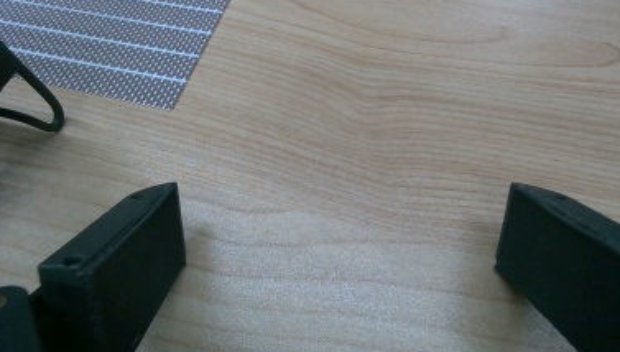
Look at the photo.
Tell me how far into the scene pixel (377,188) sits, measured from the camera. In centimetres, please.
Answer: About 11.0 cm.
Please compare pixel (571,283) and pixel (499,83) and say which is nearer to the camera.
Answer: Pixel (571,283).
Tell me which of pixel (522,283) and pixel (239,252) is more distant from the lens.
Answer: Pixel (239,252).
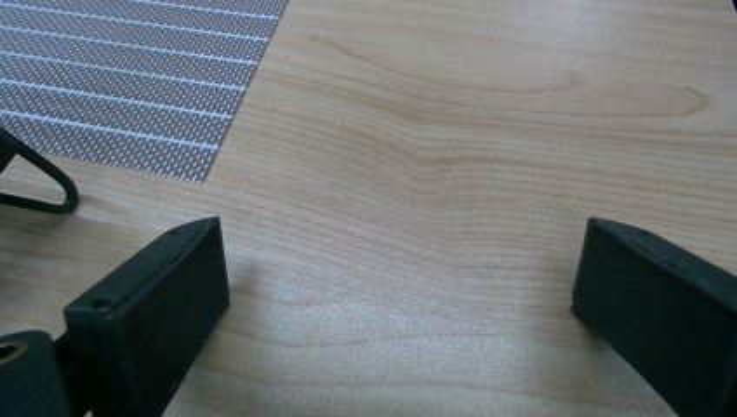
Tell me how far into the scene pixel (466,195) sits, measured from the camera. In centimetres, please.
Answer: About 11.2 cm.
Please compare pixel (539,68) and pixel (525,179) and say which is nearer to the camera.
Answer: Pixel (525,179).
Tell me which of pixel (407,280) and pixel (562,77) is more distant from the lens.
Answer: Pixel (562,77).
